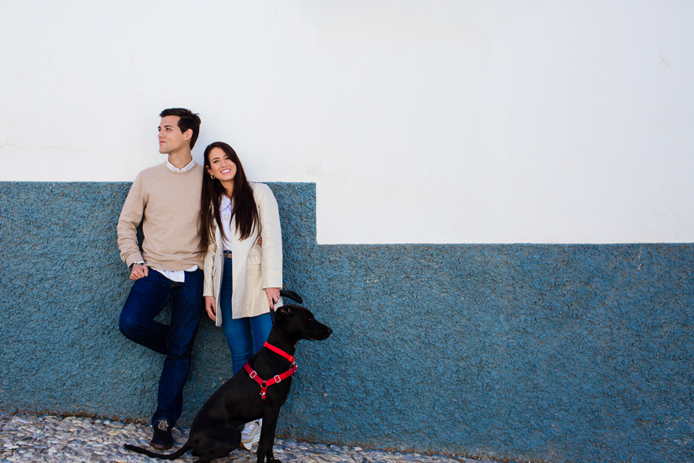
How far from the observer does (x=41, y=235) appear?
322 centimetres

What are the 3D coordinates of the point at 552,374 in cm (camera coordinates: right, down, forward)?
(143, 100, 330)

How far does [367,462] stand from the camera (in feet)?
10.3

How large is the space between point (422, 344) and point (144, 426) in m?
2.05

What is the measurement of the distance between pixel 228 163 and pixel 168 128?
462mm

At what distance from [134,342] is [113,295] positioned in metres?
0.36

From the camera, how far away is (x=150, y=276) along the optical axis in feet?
9.56

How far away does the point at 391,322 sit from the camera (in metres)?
3.26

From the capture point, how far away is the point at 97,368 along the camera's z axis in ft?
10.7

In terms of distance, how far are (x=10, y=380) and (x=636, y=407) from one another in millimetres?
4433

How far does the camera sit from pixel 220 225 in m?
2.97

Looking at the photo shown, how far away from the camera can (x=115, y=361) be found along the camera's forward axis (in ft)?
10.7

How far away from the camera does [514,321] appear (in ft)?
10.8

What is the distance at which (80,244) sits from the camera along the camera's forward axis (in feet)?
10.6

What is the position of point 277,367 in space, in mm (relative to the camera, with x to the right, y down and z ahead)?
(-395, 772, 2634)

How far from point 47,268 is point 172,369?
118 cm

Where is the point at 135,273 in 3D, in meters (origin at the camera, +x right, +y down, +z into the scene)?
(-1.32, 0.26, 2.86)

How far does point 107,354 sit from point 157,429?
72 cm
